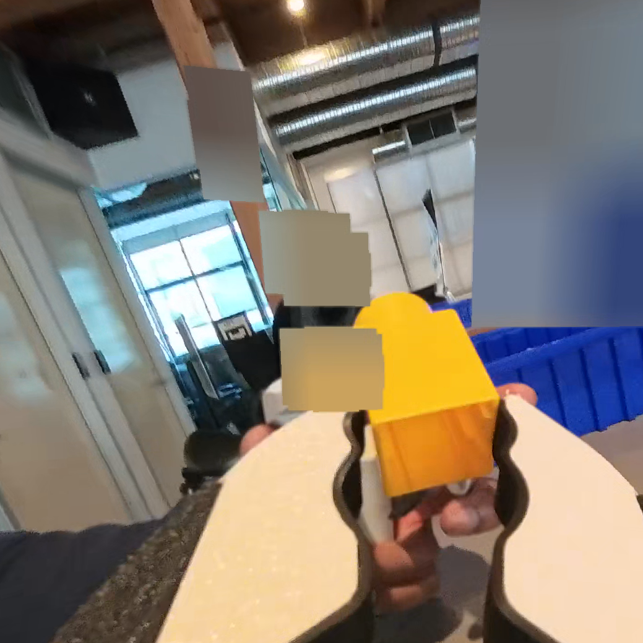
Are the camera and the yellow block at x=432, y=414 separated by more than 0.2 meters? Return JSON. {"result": false}
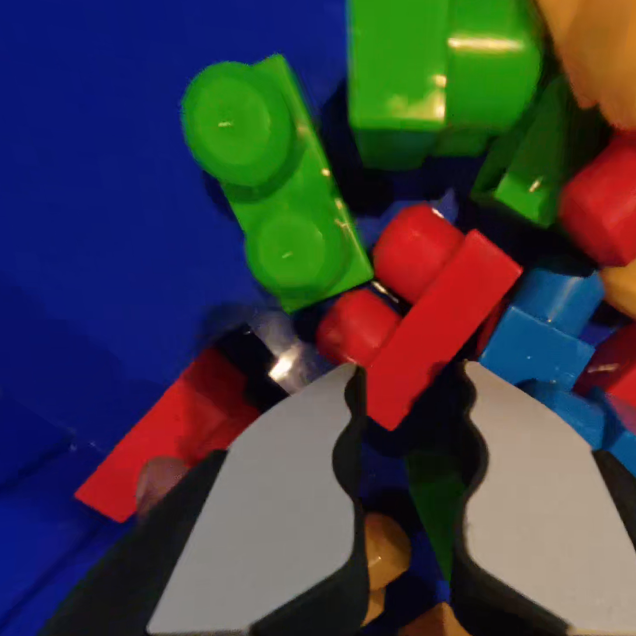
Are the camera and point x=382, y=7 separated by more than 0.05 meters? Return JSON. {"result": true}
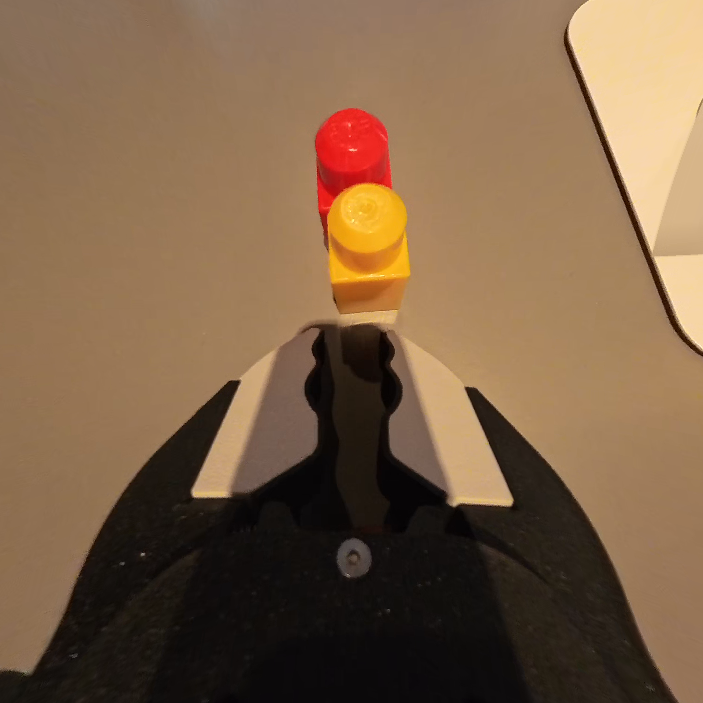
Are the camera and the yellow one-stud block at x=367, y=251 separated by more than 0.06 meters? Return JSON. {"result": true}
